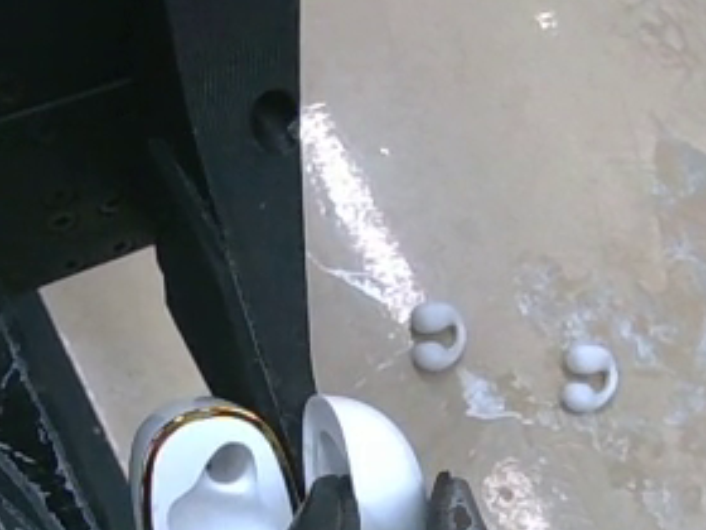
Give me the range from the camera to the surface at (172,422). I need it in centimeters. roughly 14.6 centimeters
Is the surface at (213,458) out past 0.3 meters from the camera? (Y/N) N
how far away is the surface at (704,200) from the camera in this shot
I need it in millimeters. roughly 422 millimeters
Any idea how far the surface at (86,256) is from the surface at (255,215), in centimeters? roughly 4.9 centimeters
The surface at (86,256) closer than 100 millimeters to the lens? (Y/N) N
